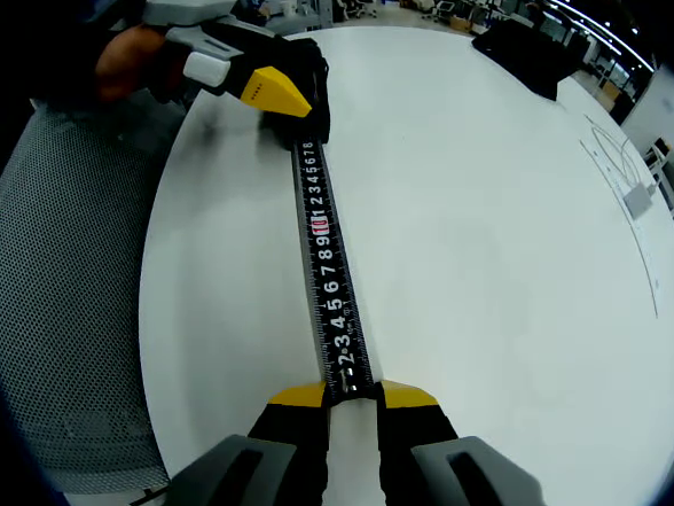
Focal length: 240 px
- Could you check which is nearer to the camera, the blade near (323, 250) or the point at (161, 162)?
= blade near (323, 250)
- Estimate the true distance between the blade near (323, 250) and the case near (311, 90). (Unit: inches) A rough figure will do. Digits only.
= 5
- What is the range offset of the point at (516, 178) behind the case near (311, 90) in inches? A rough figure will do. Digits only.
= 1
- What is the depth value of the point at (213, 133) in inches? A rough figure will do. Digits only.
= 9
- How much distance separates the camera from the point at (240, 404) in inches? A rough figure will do. Digits only.
= 5
